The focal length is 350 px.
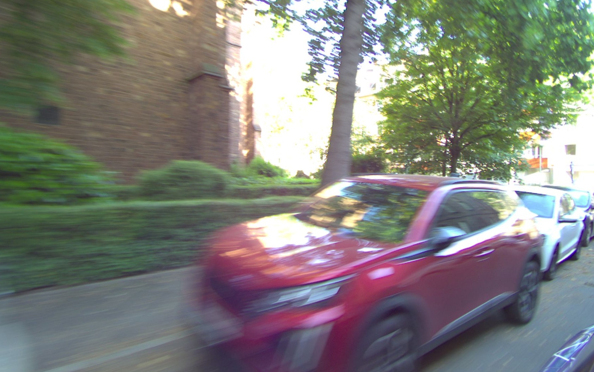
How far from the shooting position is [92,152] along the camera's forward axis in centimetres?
1111

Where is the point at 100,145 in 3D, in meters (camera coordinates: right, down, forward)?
(-6.45, -1.28, 11.25)

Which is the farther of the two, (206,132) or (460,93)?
(460,93)

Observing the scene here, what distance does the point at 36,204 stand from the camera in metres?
4.28

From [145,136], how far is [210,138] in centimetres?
228

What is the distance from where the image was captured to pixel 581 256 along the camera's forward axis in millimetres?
7630

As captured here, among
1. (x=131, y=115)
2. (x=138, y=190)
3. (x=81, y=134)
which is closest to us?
(x=138, y=190)

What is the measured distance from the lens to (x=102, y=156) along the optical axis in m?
11.3

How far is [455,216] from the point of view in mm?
3582

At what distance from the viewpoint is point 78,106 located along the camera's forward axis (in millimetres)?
10844

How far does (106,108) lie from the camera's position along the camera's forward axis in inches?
448

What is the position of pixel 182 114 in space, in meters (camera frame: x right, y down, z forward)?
(-4.37, -2.62, 13.19)

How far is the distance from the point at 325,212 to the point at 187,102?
11.3 metres

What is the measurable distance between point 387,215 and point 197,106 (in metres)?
10.2

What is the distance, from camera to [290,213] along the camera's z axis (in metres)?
3.79

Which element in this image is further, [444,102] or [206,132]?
[444,102]

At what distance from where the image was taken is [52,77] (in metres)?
5.67

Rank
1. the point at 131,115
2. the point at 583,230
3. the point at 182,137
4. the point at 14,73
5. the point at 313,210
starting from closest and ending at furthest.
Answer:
1. the point at 313,210
2. the point at 14,73
3. the point at 583,230
4. the point at 131,115
5. the point at 182,137

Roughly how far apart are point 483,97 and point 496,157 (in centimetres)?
760

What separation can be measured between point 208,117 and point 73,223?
8837 mm

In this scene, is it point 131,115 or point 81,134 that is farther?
point 131,115

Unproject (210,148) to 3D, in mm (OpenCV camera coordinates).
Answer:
(-3157, -1331, 12692)

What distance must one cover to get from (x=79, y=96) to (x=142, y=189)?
6427 millimetres
